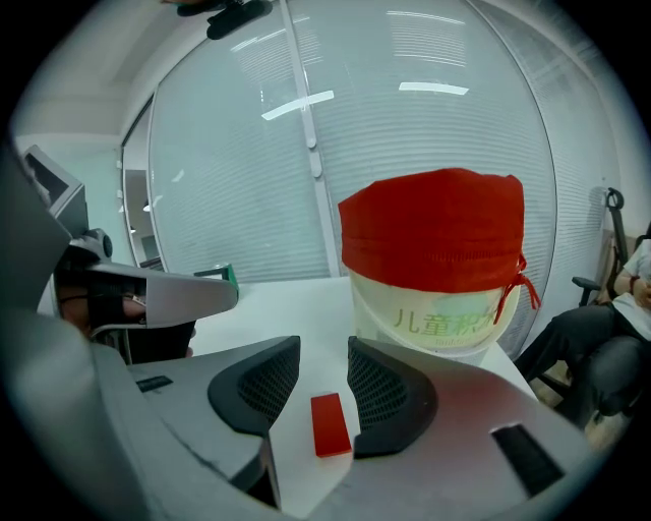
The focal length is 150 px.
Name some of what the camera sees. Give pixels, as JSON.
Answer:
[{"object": "red block", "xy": [329, 424]}]

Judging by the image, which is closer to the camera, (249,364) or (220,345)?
(249,364)

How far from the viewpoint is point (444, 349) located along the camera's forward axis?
0.09 metres

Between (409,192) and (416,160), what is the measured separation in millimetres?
448

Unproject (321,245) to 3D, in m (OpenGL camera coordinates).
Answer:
(-0.013, 0.047, -0.499)

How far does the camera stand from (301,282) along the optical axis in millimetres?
468

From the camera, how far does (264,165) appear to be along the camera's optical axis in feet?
1.49

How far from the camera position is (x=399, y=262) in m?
0.09

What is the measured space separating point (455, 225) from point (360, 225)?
59 millimetres

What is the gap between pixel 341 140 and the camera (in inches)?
15.34

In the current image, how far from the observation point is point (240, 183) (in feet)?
1.59

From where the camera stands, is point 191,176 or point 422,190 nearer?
point 422,190

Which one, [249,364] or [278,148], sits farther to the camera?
[278,148]

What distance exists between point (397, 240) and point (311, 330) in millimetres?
225

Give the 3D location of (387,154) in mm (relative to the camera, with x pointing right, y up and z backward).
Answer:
(178, 308, -378)

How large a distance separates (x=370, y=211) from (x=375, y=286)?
0.05 m

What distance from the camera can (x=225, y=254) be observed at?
0.58 m

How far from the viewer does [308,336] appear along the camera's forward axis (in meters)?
0.24
